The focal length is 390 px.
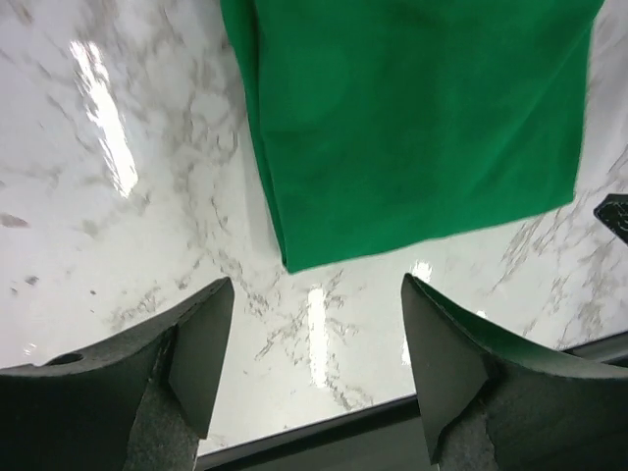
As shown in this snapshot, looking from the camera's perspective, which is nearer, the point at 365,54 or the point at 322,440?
the point at 365,54

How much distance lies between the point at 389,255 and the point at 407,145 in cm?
8.6

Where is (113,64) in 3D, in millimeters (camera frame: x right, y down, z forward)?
(-85, -71, 157)

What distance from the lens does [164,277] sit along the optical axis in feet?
0.69

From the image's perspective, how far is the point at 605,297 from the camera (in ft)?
1.16

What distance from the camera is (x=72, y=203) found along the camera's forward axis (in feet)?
0.59

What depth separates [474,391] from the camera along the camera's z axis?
0.08 meters

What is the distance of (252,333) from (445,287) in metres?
0.14

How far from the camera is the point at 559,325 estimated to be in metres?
0.35

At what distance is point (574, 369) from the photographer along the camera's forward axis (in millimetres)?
62

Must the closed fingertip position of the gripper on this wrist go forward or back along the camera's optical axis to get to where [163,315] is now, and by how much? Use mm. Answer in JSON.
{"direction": "back", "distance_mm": 47}

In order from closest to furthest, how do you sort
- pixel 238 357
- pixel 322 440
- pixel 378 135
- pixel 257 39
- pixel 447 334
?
pixel 447 334 < pixel 257 39 < pixel 378 135 < pixel 238 357 < pixel 322 440

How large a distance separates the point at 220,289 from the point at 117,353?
0.05 meters

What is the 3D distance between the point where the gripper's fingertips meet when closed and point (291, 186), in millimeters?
59

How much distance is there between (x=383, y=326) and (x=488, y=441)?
0.703ft

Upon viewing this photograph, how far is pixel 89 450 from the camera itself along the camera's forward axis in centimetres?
6.3

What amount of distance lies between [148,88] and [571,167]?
0.23 meters

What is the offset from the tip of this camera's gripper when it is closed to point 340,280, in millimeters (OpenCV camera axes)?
(15, 9, 100)

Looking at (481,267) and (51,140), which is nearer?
(51,140)

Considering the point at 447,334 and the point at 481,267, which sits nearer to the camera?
the point at 447,334

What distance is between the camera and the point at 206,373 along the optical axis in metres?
0.12

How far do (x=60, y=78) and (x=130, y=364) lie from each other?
0.14 m

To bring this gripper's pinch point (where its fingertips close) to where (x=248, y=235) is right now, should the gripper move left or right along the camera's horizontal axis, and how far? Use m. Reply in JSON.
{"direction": "left", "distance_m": 0.038}

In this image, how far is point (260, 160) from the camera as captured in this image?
0.19 meters

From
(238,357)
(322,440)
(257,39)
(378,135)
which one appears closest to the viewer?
(257,39)

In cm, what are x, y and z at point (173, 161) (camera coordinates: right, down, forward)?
(-7.0, -3.6, 18.3)

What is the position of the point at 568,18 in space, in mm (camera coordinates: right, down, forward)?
(116, -102, 177)
